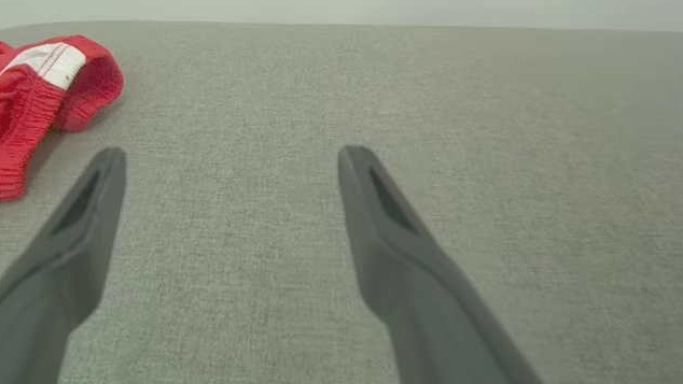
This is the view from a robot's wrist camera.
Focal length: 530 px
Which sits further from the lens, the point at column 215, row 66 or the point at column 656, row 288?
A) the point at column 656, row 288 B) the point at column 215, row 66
B
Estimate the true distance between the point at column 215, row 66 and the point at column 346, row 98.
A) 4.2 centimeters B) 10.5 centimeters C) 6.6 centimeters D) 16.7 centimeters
B
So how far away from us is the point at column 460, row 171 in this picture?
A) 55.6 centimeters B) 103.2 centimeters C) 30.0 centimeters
C
